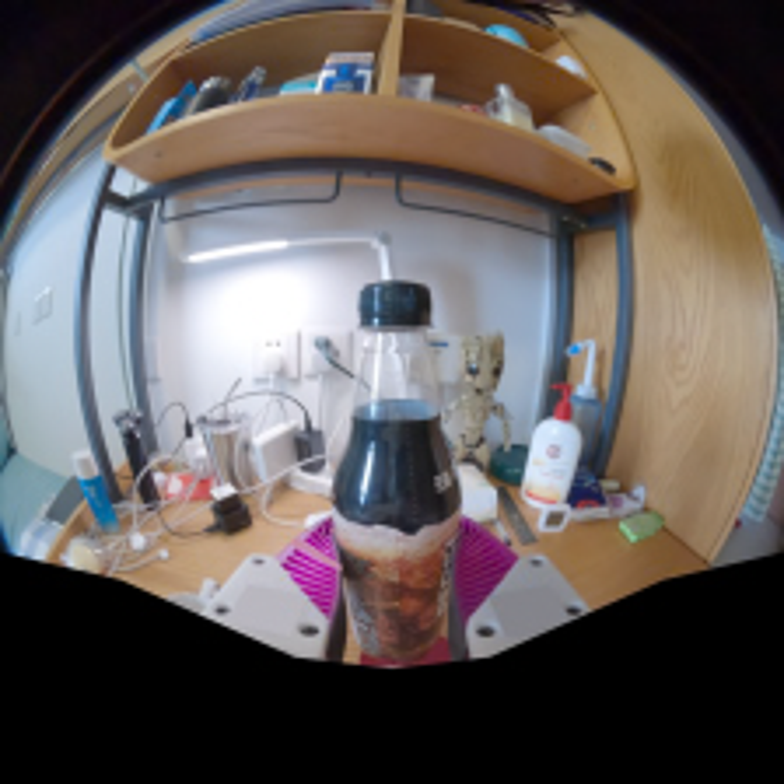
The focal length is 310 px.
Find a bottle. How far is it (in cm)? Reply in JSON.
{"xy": [397, 488], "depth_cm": 9.4}
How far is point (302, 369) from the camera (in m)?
0.528
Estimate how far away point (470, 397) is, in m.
0.457
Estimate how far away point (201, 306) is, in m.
0.469
